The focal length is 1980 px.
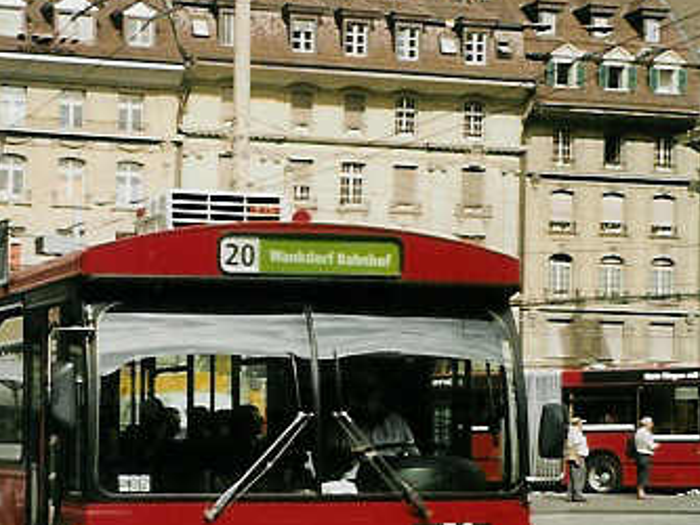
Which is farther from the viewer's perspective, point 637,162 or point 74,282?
point 637,162

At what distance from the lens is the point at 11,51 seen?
66.1 metres

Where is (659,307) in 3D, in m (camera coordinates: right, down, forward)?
(11.32, 1.68, 73.78)

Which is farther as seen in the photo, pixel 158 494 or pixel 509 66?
pixel 509 66

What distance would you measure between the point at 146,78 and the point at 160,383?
58.7m

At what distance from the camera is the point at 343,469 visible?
9885 mm

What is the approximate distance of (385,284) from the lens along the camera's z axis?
10.2 metres

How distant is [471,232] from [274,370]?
2342 inches

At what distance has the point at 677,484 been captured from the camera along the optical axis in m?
46.8

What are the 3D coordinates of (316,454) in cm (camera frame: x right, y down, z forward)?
(-17, 96, 984)

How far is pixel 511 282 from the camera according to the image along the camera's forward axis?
10427 millimetres

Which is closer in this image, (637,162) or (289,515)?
(289,515)

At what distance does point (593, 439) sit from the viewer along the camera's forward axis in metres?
48.3

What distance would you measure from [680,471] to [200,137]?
87.5 ft

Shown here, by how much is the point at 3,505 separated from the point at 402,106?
61217 millimetres

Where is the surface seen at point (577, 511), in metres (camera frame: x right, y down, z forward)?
(4.24, 4.67, 37.36)

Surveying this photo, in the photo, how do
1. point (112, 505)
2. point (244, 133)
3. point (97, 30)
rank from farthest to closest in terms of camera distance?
point (97, 30)
point (244, 133)
point (112, 505)

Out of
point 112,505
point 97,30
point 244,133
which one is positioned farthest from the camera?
point 97,30

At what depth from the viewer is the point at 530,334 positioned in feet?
235

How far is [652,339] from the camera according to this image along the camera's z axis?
73.9 metres

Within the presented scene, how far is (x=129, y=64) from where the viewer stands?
6684cm

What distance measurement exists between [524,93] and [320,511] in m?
65.2

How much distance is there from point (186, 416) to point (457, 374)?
1478 millimetres
